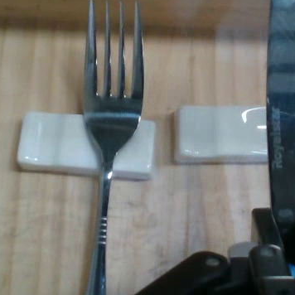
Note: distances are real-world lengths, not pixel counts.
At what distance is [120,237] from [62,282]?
0.040m

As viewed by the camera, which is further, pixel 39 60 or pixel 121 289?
pixel 39 60

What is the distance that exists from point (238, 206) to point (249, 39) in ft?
0.357

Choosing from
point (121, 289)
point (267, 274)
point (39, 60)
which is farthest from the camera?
point (39, 60)

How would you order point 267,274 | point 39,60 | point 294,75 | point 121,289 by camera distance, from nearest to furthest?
point 267,274 < point 294,75 < point 121,289 < point 39,60

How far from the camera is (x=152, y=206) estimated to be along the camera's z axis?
0.297 meters

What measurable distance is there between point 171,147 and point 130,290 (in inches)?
3.41

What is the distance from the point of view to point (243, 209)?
29.6cm

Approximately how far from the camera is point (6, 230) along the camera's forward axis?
29.5cm

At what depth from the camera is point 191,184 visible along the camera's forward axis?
30.0 cm

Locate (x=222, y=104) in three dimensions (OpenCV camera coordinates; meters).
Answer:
(0.047, -0.027, 0.312)

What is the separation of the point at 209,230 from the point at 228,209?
0.017 meters

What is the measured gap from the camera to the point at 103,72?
297 millimetres

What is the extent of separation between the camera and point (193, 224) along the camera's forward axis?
0.967ft

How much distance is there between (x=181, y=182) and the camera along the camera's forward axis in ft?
0.986

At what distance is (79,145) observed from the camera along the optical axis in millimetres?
289

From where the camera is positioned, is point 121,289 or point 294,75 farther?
point 121,289

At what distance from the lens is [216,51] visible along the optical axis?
32.0 centimetres

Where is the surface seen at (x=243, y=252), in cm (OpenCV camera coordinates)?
(2.8, 3.1, 14.5)

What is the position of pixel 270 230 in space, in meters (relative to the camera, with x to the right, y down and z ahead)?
(0.040, 0.027, 0.160)

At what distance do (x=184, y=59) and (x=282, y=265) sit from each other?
0.211 metres

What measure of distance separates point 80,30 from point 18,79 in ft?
0.160

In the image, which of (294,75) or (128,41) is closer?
(294,75)
